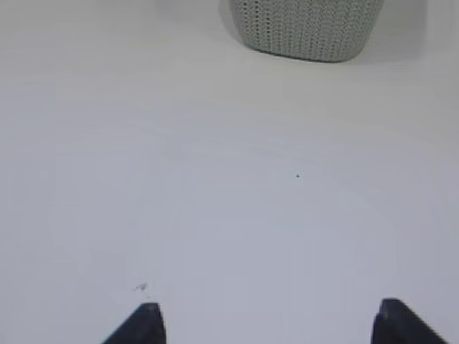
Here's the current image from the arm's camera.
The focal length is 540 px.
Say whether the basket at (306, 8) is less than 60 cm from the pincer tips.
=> yes
